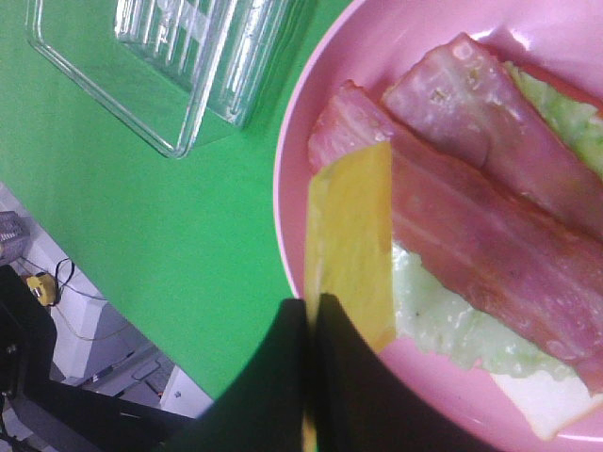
How much distance separates the camera from the surface at x=440, y=134? I need it in cm.
17 centimetres
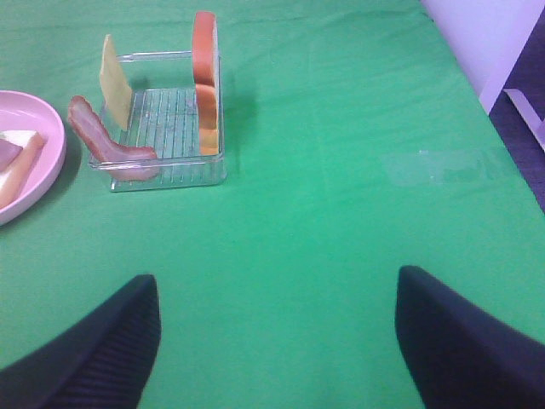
How much distance separates the camera from the surface at x=332, y=73? I need it in cm.
59 centimetres
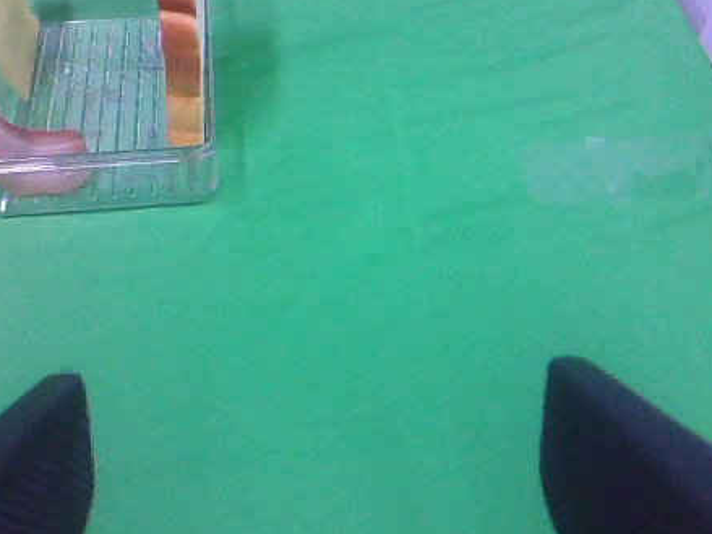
How much distance separates the camera from the surface at x=360, y=158? I need it in cm.
48 centimetres
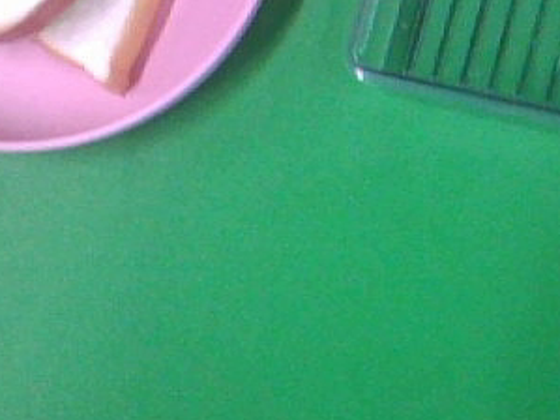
How much distance separates the camera from the surface at x=19, y=321? I need it in cm.
39 centimetres
